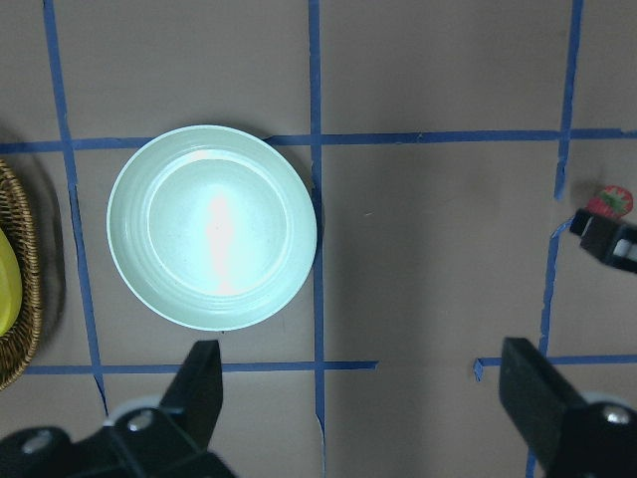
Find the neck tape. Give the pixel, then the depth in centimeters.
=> There isn't a neck tape in this view.
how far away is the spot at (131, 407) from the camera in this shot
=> 50.7 centimetres
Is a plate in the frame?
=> yes
